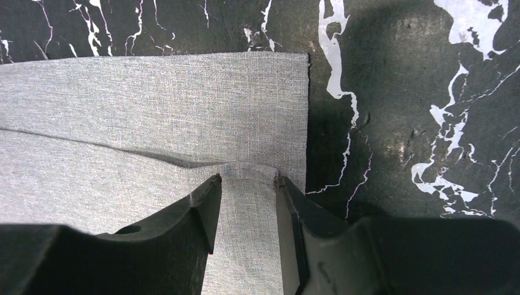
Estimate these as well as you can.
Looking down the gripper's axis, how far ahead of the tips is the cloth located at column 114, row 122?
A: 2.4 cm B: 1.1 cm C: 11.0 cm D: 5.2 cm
D
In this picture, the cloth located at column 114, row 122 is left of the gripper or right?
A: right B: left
B
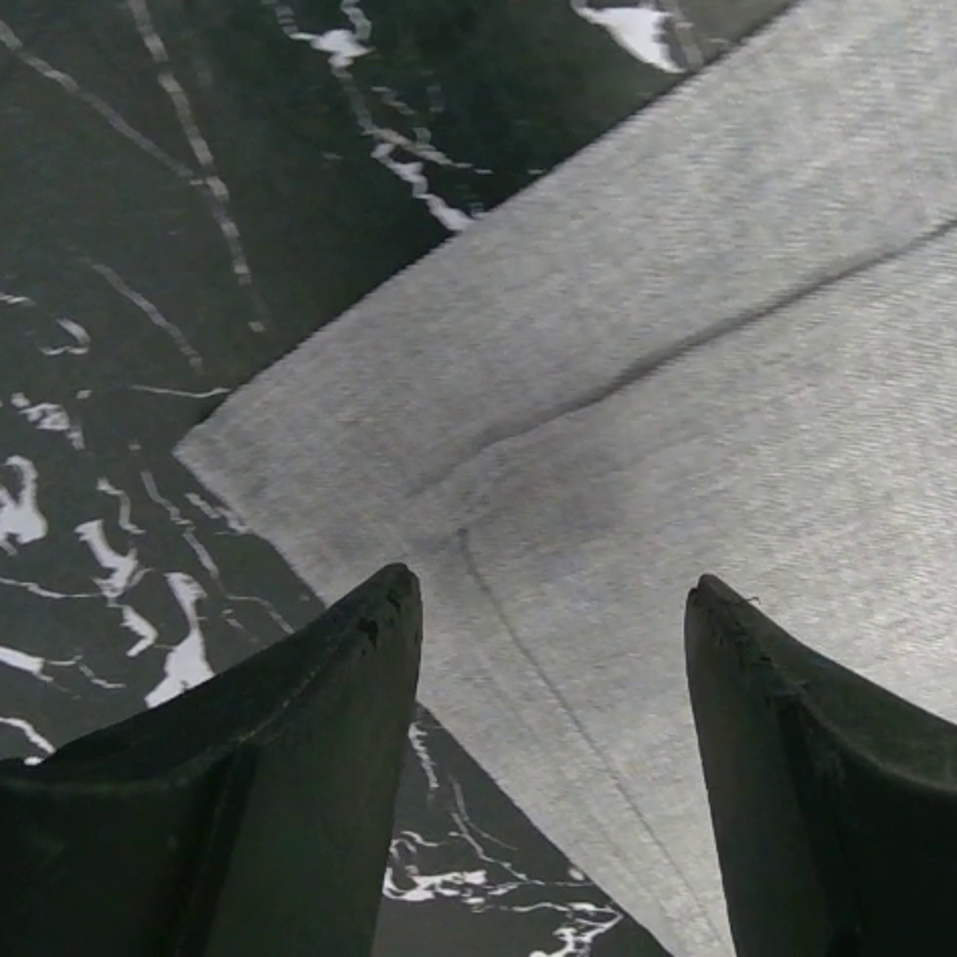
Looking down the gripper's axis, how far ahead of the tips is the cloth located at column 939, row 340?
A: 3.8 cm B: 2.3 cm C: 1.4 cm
A
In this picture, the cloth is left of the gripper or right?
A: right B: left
A
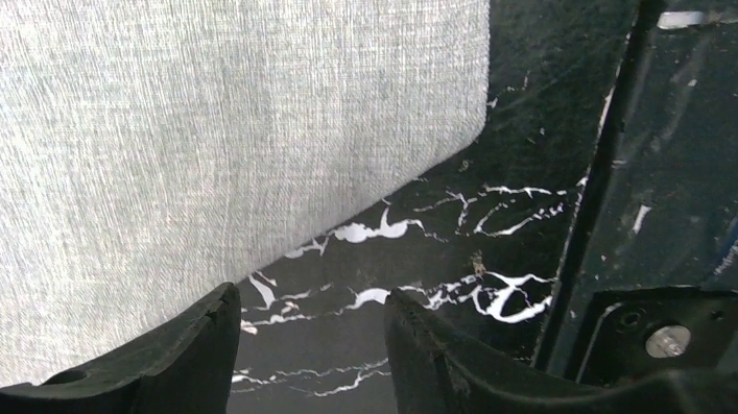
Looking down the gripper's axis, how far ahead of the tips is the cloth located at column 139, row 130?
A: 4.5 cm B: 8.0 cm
A
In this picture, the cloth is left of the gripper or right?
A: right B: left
B
